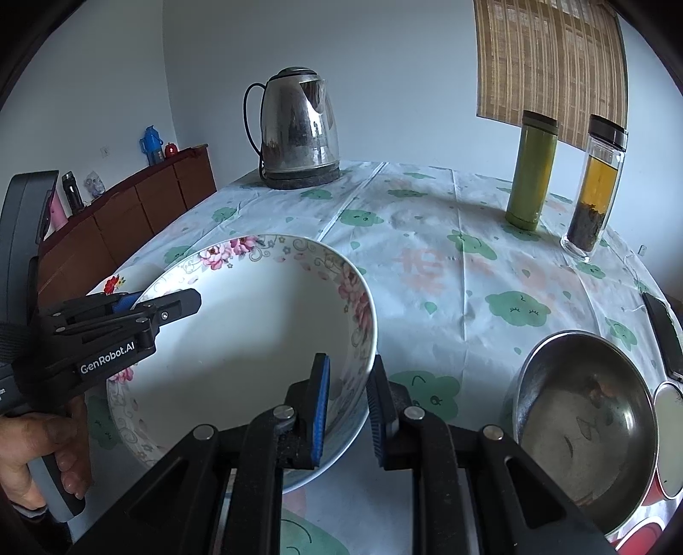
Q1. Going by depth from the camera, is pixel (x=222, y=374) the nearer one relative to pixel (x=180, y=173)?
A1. Yes

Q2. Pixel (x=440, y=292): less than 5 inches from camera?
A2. No

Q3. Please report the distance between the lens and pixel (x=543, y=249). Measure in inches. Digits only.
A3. 11.4

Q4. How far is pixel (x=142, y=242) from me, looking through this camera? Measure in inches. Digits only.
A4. 59.5

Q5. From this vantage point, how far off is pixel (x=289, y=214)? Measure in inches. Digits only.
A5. 14.7

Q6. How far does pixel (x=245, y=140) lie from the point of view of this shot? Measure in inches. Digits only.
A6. 68.8

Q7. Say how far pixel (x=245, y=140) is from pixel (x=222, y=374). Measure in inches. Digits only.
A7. 85.6

